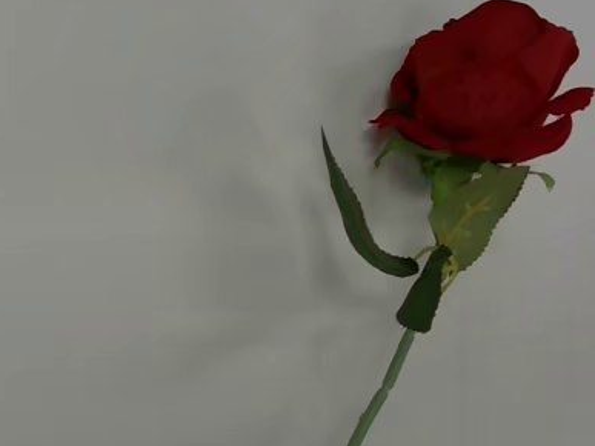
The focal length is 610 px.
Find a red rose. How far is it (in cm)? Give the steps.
Location: (494, 80)
Edges: (462, 154), (528, 7)
Apparent size = sqrt((528 - 462)**2 + (154 - 7)**2) = 161 px
Real size ~ 6.6 cm
Depth = focal length * real size / apparent size = 610 * 6.6 / 161 = 25.0 cm
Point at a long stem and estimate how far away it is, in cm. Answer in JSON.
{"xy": [403, 346], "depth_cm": 31.2}
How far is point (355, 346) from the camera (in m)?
0.307
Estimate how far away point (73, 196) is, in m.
0.249
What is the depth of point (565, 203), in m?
0.358
